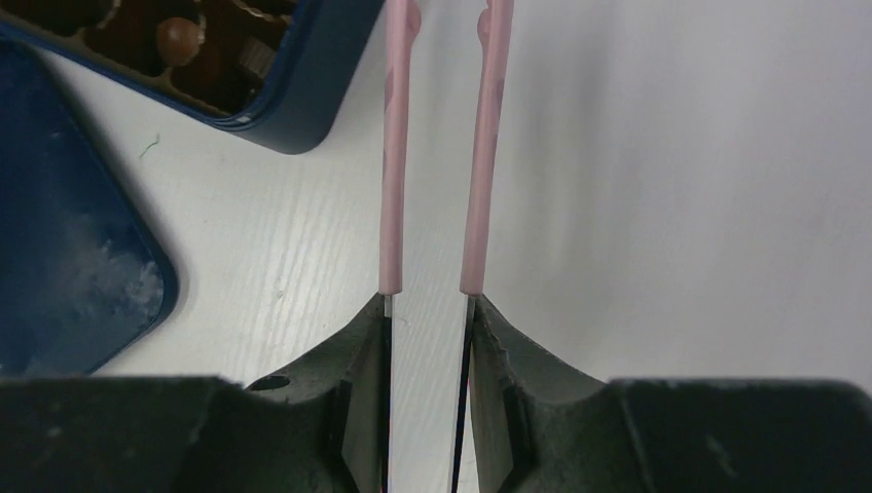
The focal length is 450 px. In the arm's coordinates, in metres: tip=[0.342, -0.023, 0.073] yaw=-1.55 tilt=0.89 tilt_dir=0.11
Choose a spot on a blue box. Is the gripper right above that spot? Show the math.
Blue box: at (286, 115)
Where the gripper would land: (446, 282)
Offset right in the picture ≈ -0.061 m
Offset up in the picture ≈ 0.070 m
Picture right, in the arm's axes = (cos(yaw), sin(yaw)) = (cos(-1.55), sin(-1.55)) = (0.021, -1.000)
Picture up, in the arm's axes = (-sin(yaw), cos(yaw)) = (1.000, 0.021)
Move = offset right * picture right + offset up * picture up = -0.061 * (0.021, -1.000) + 0.070 * (1.000, 0.021) = (0.069, 0.062) m
Goal = tip + move = (0.342, -0.023) + (0.069, 0.062) = (0.411, 0.039) m
Distance to move = sqrt(0.069^2 + 0.062^2) = 0.093 m
Lined up (within 0.02 m)? 0.093 >= 0.02, so no
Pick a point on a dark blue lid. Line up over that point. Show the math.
Dark blue lid: at (88, 288)
Where the gripper would land: (446, 282)
Offset right in the picture ≈ -0.194 m
Offset up in the picture ≈ -0.005 m
Picture right, in the arm's axes = (cos(yaw), sin(yaw)) = (cos(-1.55), sin(-1.55)) = (0.021, -1.000)
Picture up, in the arm's axes = (-sin(yaw), cos(yaw)) = (1.000, 0.021)
Move = offset right * picture right + offset up * picture up = -0.194 * (0.021, -1.000) + (-0.005) * (1.000, 0.021) = (-0.009, 0.194) m
Goal = tip + move = (0.342, -0.023) + (-0.009, 0.194) = (0.333, 0.171) m
Distance to move = sqrt((-0.009)^2 + 0.194^2) = 0.194 m
Lined up already (within 0.02 m)? 0.194 >= 0.02, so no
